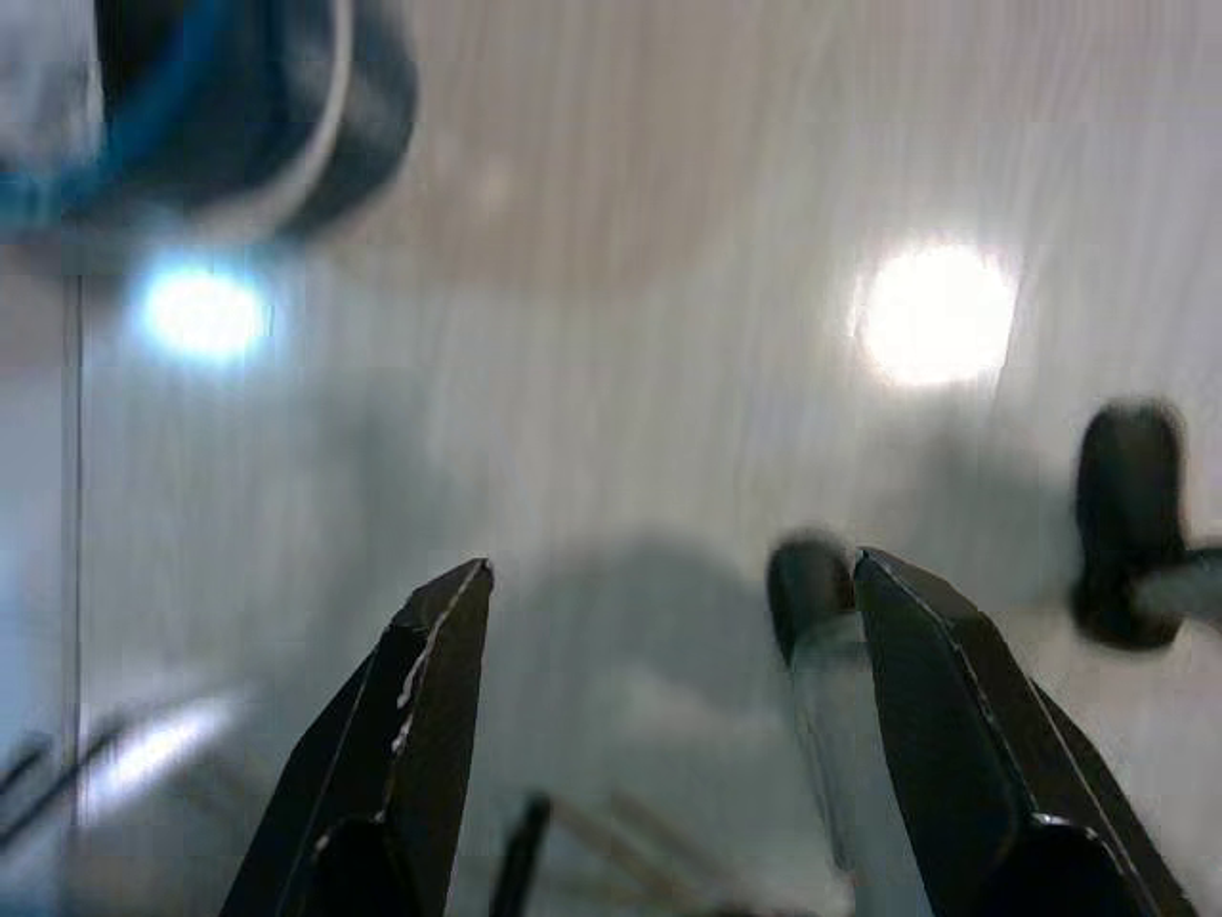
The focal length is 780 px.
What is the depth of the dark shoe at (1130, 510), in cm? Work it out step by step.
Physical size: about 18.5 cm
Edge pixels: (1125, 646), (1135, 406)
Size in the image = sqrt((1135 - 1125)^2 + (646 - 406)^2) = 240 px
Depth = focal length * physical size / size in the image = 780 * 18.5 / 240 = 60.1 cm
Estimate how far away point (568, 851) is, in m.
0.690
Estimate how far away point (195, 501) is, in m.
0.737
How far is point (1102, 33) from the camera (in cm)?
56.8
